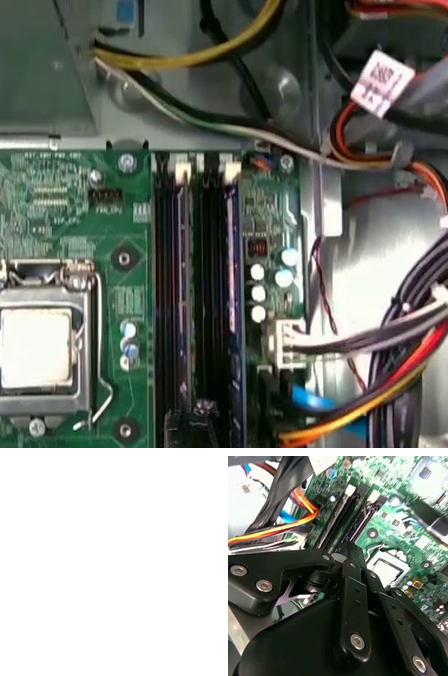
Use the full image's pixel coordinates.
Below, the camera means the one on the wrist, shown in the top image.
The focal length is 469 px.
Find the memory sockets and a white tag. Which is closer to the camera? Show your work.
Memory sockets: pixel (178, 289), depth ≈ 20.5 cm
White tag: pixel (388, 81), depth ≈ 14.1 cm
Compare the depths: 14.1 < 20.5
Closer: white tag
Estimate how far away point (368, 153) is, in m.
0.198
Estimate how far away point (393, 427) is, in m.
0.158
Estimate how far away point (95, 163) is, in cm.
21.2
